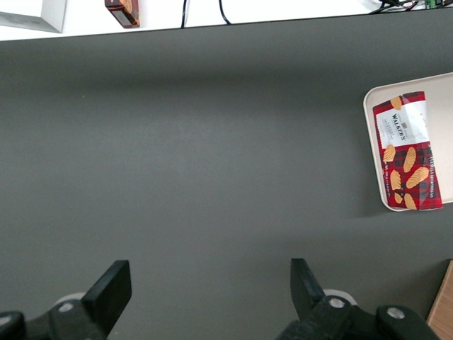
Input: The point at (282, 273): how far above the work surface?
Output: approx. 0.0 cm
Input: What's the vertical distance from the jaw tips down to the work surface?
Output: approx. 43.8 cm
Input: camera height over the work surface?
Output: approx. 60.1 cm
